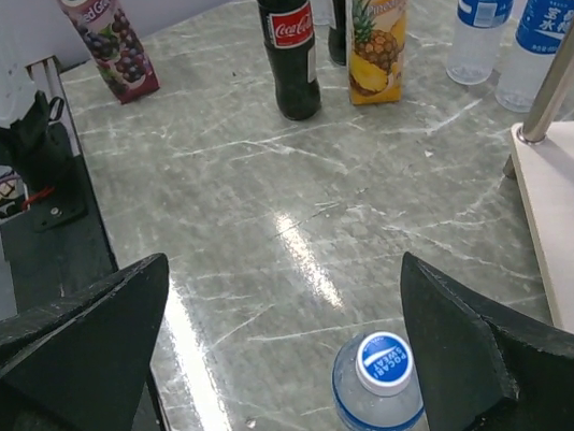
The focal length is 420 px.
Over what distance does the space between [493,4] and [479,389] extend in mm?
547

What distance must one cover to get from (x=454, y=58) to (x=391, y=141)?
0.16 meters

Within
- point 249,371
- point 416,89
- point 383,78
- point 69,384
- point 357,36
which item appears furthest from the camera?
point 416,89

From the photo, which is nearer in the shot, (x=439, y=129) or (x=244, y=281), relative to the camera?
(x=244, y=281)

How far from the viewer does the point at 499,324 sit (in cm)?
8.4

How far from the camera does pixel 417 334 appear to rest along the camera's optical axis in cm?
12.4

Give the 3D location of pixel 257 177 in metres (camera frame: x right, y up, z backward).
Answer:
(-0.039, 0.050, -0.567)

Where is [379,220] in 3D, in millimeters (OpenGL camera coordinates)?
(112, -6, -506)

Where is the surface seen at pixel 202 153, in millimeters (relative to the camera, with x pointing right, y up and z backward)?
(-120, 89, -606)

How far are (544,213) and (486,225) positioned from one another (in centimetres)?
7.8

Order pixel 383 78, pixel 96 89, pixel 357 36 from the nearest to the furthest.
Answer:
pixel 357 36
pixel 383 78
pixel 96 89

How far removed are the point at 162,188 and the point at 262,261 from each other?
18.7 centimetres

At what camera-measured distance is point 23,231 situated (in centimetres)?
56.9

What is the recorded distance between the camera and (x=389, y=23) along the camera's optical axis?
49.6 cm

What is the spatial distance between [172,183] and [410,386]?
0.44 meters

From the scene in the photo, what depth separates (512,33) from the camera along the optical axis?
651 mm

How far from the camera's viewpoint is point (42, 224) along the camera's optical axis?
565 millimetres

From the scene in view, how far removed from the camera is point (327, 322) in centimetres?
45.0

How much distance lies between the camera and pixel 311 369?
42.7cm

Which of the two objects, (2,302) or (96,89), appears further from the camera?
(96,89)

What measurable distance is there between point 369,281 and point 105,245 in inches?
13.10

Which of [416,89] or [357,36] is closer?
[357,36]

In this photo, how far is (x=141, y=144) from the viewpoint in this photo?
63.2cm
